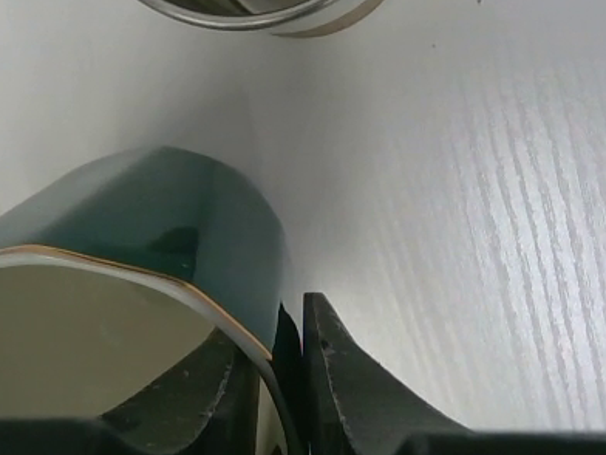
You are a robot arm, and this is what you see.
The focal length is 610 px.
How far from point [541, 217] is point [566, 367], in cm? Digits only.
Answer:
5.3
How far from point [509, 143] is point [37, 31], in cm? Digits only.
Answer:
16.5
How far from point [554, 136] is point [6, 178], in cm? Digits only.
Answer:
19.2
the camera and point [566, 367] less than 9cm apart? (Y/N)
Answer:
N
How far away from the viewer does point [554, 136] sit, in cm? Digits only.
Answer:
19.0
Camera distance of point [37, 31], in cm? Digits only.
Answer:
21.0
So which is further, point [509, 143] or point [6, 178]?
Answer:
point [6, 178]
